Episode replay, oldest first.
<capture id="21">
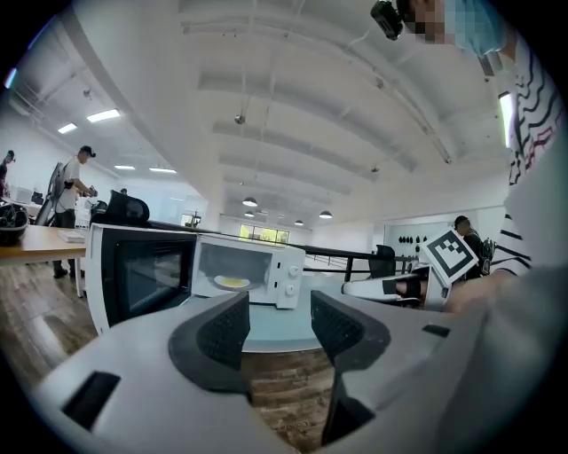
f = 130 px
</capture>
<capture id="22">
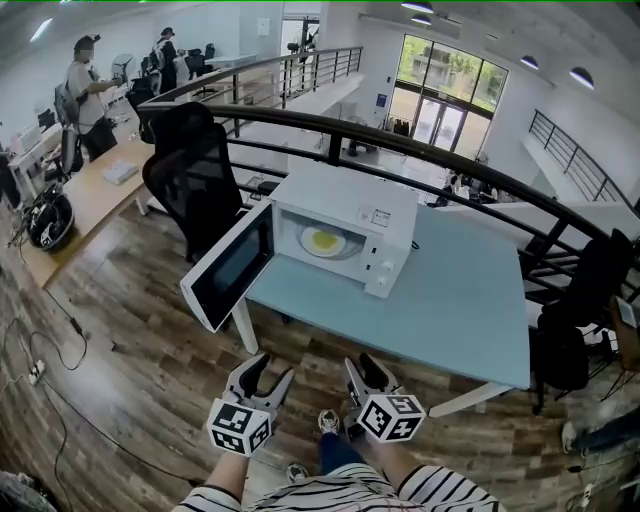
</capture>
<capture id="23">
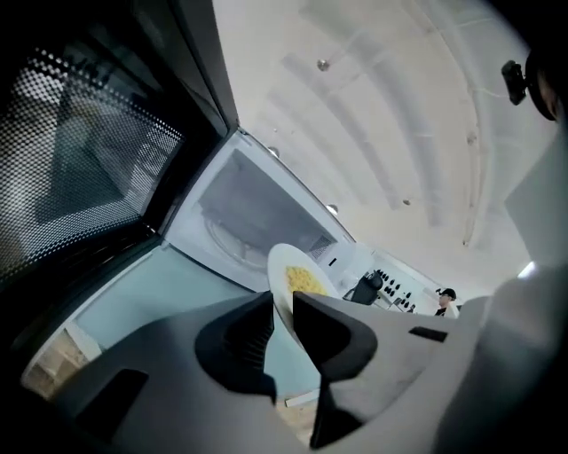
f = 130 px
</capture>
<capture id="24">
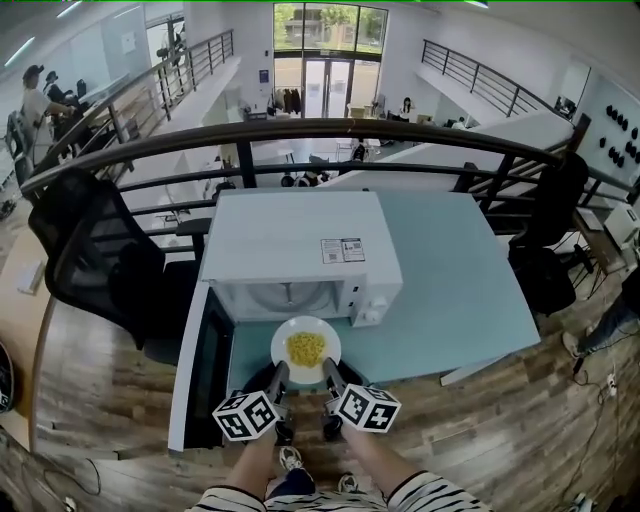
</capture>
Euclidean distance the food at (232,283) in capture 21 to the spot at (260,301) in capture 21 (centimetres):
14.2
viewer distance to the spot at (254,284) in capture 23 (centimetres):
28.4
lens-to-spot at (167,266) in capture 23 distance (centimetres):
18.2
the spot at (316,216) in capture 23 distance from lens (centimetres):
26.2
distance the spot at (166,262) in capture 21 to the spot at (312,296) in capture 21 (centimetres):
39.9
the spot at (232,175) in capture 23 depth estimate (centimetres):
43.0
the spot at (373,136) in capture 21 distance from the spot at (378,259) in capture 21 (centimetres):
313.3
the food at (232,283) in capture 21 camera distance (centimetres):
53.2
